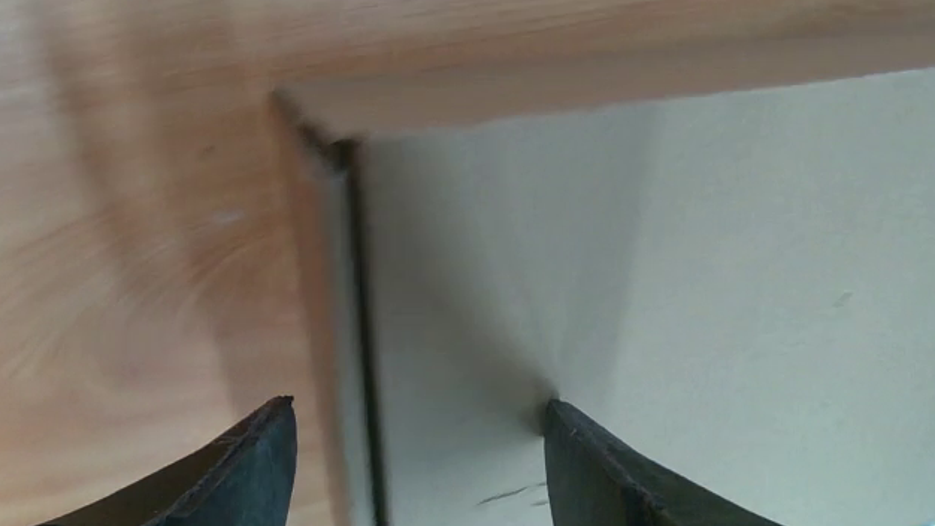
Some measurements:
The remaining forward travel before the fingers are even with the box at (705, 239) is 2 cm.
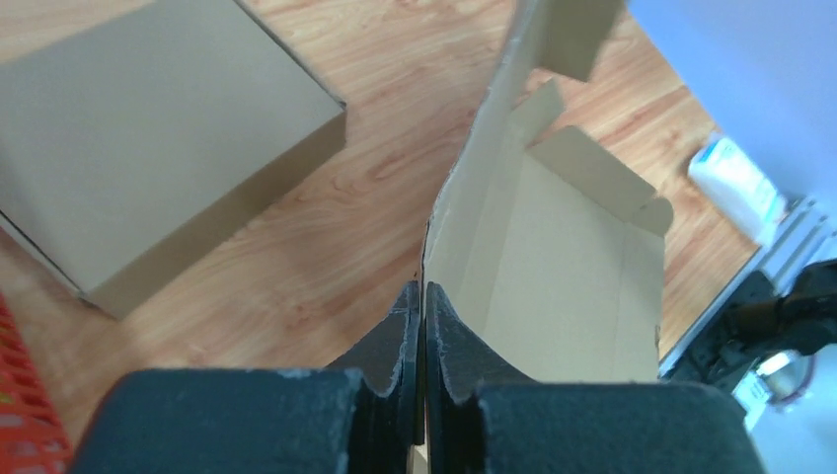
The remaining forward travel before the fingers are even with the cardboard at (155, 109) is 22 cm.
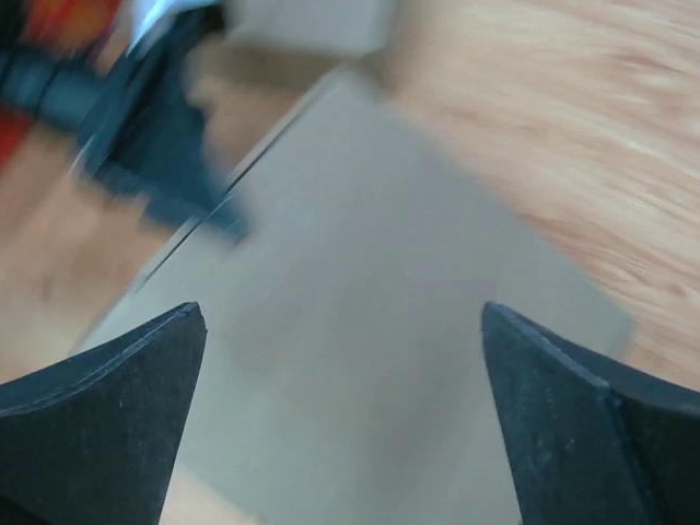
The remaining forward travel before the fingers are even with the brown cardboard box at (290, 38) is 33 cm.
